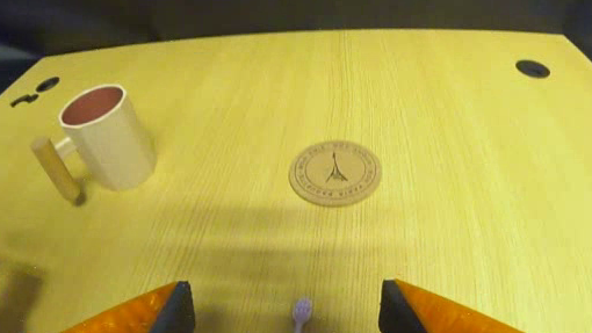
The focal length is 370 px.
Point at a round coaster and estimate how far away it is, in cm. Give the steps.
Location: (338, 167)
Edge pixels: (289, 173), (380, 173)
Size in the image = 380 − 289 = 91 px
Physical size ≈ 8.6 cm
Distance = focal length × physical size ÷ size in the image = 370 × 8.6 ÷ 91 = 35.0 cm
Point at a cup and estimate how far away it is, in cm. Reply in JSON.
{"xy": [110, 142], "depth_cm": 33.1}
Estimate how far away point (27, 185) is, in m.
0.393
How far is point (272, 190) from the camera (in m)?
0.342
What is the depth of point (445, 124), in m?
0.379
